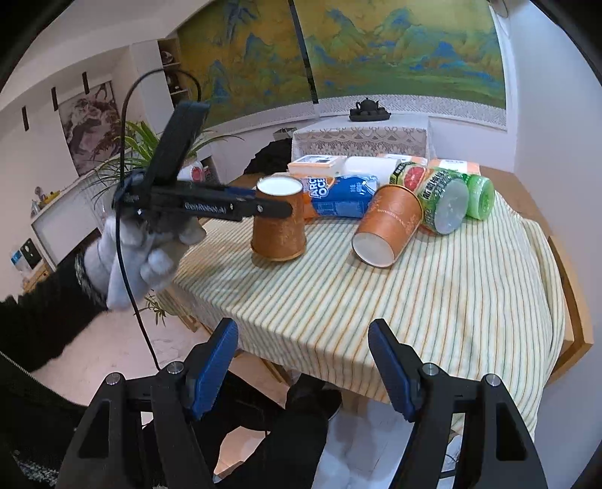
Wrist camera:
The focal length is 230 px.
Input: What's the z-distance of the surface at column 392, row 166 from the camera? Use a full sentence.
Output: The camera is separated from the surface at column 392, row 166 by 32.6 cm.
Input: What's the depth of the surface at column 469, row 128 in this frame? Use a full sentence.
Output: The camera sees the surface at column 469, row 128 at a depth of 111.9 cm.
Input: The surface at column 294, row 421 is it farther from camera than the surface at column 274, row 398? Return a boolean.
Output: False
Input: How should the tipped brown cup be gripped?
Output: Gently around its sides, without crushing it.
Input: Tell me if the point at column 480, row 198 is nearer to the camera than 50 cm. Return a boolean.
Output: True
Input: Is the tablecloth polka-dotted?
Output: No, the tablecloth is striped.
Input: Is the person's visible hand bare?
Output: No, it is wearing a light-coloured glove.
